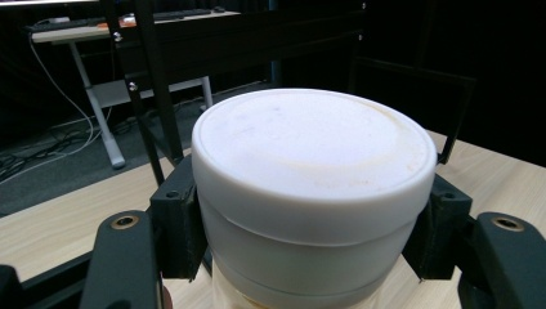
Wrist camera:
**i need the depth for point (x=98, y=57)
[inches] Roughly is fine. Digits only.**
61

**Camera-to-point (x=457, y=206) range, in inches? Roughly is fine. Digits only.**
3

**From the camera, how far is point (x=312, y=143), in inches? Roughly is fine. Digits only.**
3

**Please compute the straight-line distance between point (x=98, y=57) and point (x=278, y=44). [inches] Roughly is fine. Digits only.**
61

**Estimate depth: point (x=256, y=53). [inches] Roughly is fine. Digits only.**
15

**How far are point (x=242, y=250) and point (x=457, y=206) from each other, in inches? Roughly is fine. Digits only.**
2

